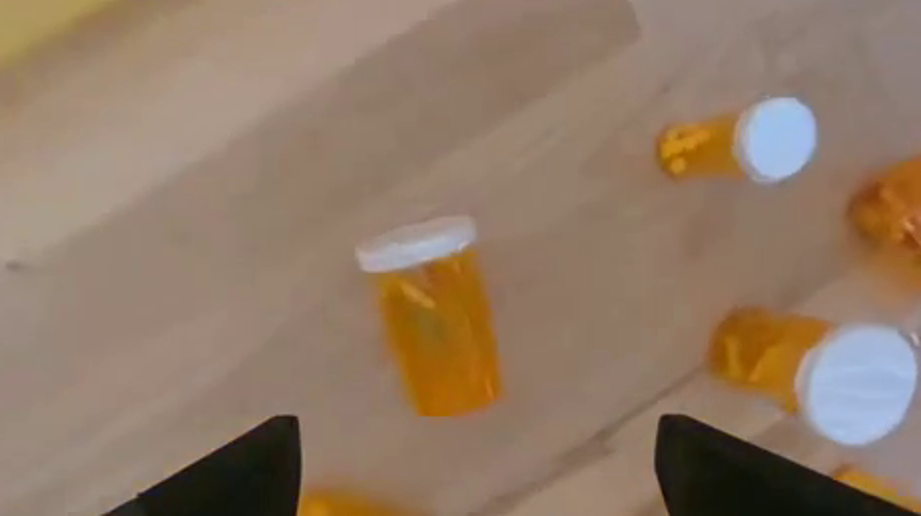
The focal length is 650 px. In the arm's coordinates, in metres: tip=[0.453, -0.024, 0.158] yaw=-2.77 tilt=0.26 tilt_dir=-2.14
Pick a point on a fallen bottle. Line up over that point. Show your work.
Fallen bottle: pixel (433, 321)
Going straight down, the gripper lands at: (368, 305)
Offset right in the picture ≈ 0.018 m
Offset up in the picture ≈ -0.001 m
Picture right, in the arm's axes = (cos(yaw), sin(yaw)) = (cos(-2.77), sin(-2.77)) = (-0.932, -0.363)
Picture up, in the arm's axes = (-sin(yaw), cos(yaw)) = (0.363, -0.932)
Move = offset right × picture right + offset up × picture up = 0.018 × (-0.932, -0.363) + (-0.001) × (0.363, -0.932) = (-0.017, -0.006) m
Target = tip + move = (0.453, -0.024) + (-0.017, -0.006) = (0.436, -0.030) m
Length of the move = √((-0.017)² + (-0.006)²) = 0.018 m
Lined up before moving (within 0.02 m)? 0.018 < 0.02, so yes
